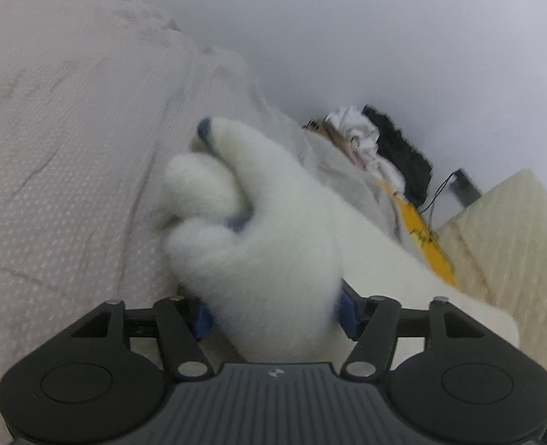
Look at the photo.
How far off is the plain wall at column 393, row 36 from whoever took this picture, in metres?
around 0.741 m
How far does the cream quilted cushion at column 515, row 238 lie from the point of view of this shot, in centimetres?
around 61.1 cm
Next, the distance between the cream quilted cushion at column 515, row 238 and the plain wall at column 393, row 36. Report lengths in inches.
around 29.4 in
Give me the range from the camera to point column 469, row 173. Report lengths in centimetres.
around 91.9 cm
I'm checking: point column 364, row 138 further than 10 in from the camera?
yes
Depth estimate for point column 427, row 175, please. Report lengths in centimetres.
around 105.4 cm
